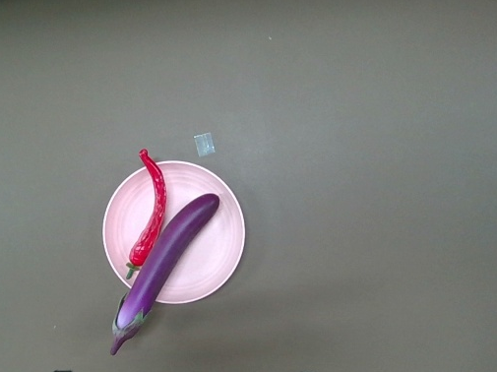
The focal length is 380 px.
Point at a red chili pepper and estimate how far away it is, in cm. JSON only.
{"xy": [142, 249], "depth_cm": 52.9}
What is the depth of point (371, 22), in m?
0.519
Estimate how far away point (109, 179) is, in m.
0.550
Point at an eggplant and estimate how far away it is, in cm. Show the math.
Pixel: (187, 222)
Edge pixels: (114, 336), (206, 194)
Size in the image = √((206 − 114)² + (336 − 194)²) = 169 px
Physical size ≈ 22.3 cm
Distance = focal length × physical size ÷ size in the image = 380 × 22.3 ÷ 169 = 50.1 cm
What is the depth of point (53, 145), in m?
0.552
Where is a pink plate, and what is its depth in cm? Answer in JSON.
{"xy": [207, 264], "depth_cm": 53.7}
